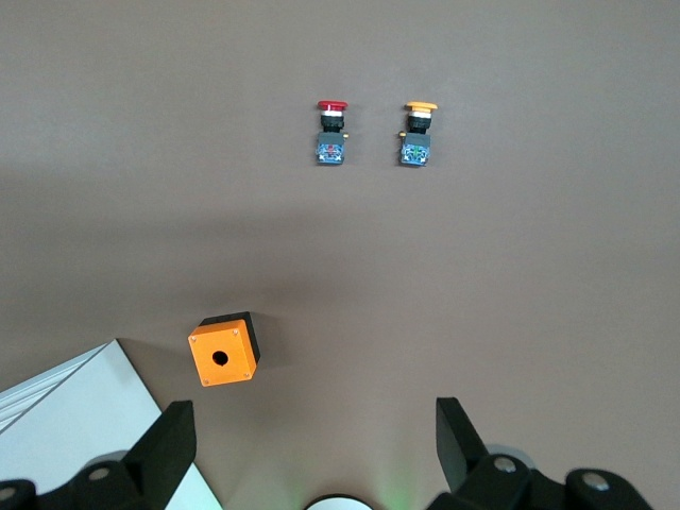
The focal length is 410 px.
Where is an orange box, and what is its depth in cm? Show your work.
Position in the image: (223, 342)
Edges: (218, 317), (231, 381)
Size in pixels = √((231 − 218)² + (381 − 317)²) = 65 px
Real size ≈ 9.3 cm
Depth = focal length × real size ÷ size in pixels = 410 × 9.3 ÷ 65 = 58.7 cm
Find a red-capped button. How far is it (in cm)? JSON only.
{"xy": [329, 105], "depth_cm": 51.0}
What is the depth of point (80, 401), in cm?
50.3
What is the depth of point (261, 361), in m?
0.63
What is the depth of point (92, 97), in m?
0.54
